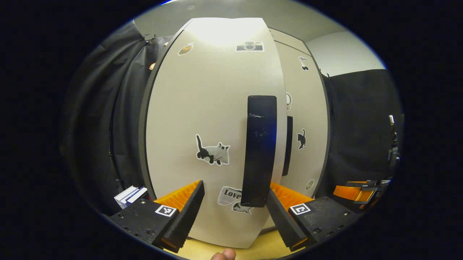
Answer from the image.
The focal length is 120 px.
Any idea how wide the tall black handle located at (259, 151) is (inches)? Approximately 1.2 inches.
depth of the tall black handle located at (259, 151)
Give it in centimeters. About 11.2 centimeters.
